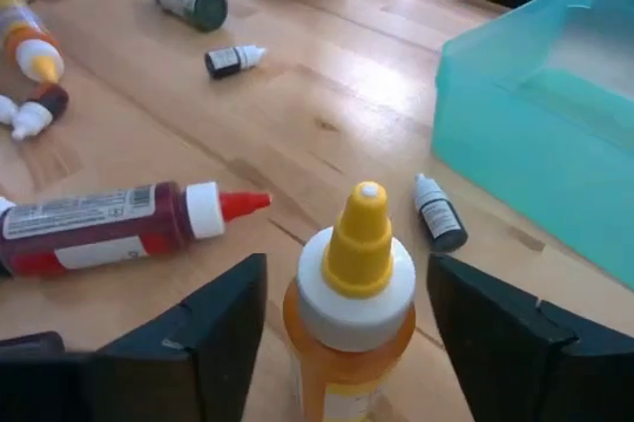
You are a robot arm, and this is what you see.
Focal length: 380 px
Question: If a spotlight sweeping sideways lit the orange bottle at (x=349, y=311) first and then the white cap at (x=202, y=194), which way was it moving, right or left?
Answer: Left.

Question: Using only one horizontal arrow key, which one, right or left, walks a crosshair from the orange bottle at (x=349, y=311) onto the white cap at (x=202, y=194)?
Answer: Left.

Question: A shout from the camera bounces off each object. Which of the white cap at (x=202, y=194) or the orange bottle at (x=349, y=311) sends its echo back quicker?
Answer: The orange bottle.

